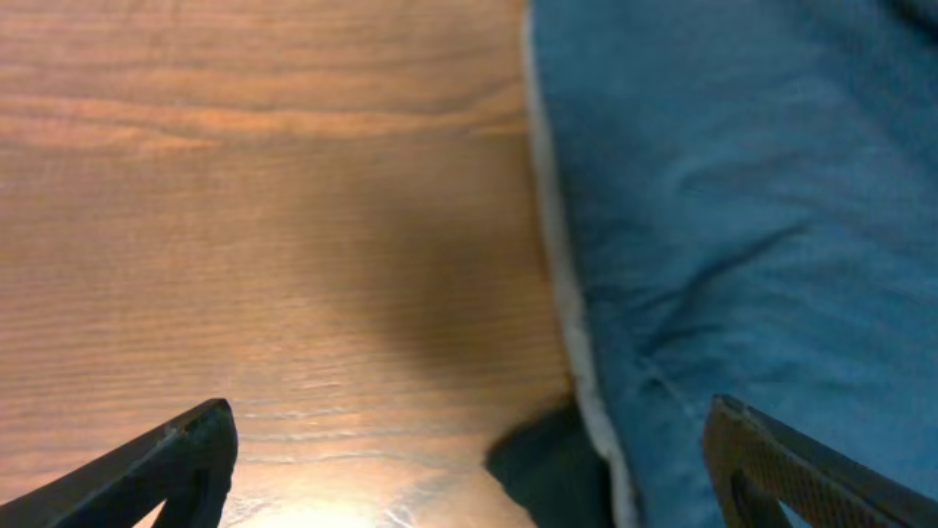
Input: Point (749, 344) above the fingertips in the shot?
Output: yes
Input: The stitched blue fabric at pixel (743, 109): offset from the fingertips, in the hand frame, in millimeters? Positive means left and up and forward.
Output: [-167, 37, 227]
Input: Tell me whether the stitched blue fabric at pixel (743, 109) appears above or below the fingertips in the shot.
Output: above
